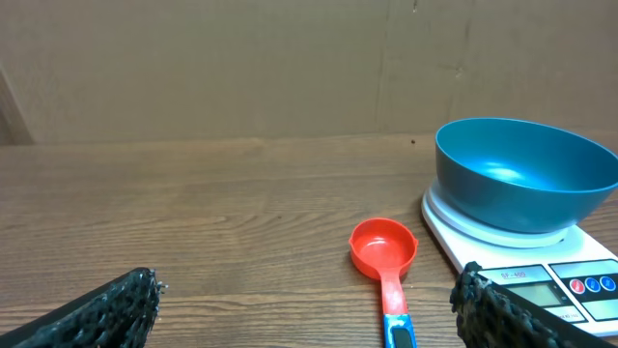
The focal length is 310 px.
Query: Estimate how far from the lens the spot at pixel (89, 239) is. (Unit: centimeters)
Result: Around 36.9 centimeters
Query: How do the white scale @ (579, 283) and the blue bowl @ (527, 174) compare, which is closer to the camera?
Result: The white scale
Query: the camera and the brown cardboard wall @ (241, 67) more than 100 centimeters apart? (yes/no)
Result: No
